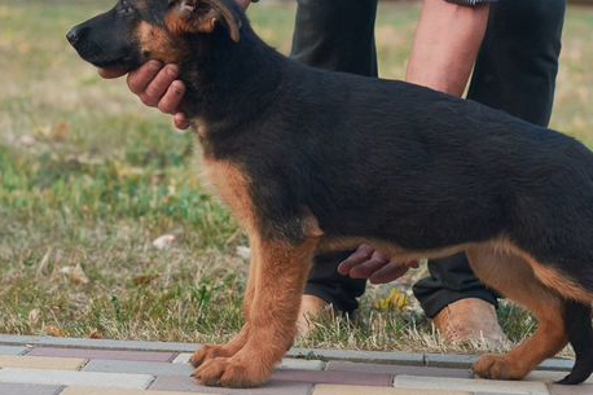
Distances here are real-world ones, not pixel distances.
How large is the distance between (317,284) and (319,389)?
3.72 feet

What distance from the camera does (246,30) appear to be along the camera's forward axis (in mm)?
4174

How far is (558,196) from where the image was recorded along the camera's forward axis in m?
3.98

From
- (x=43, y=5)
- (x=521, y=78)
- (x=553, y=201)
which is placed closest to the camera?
(x=553, y=201)

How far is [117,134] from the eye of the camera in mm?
8352

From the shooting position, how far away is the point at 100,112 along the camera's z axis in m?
9.43

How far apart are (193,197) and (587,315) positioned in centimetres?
264

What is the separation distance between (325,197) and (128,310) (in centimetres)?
112

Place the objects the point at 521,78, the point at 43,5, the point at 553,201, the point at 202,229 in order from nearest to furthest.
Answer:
the point at 553,201 < the point at 521,78 < the point at 202,229 < the point at 43,5

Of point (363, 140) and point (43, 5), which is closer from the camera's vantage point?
point (363, 140)

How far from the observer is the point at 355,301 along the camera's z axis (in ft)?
16.8

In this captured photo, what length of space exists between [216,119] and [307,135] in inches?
10.6

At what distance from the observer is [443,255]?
4.19 meters

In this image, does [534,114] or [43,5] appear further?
[43,5]

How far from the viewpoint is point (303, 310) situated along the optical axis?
196 inches

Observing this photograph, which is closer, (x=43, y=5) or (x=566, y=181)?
(x=566, y=181)

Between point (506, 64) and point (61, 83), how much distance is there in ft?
21.9

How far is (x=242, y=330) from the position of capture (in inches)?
167

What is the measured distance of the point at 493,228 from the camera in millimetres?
4070

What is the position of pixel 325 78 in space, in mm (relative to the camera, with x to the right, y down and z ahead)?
(86, -352, 4182)

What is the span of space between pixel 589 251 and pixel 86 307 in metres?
1.86

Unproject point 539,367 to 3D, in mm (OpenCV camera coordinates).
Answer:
(752, 526, 4395)

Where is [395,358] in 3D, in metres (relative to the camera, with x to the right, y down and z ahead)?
(0.30, 0.49, 4.36)
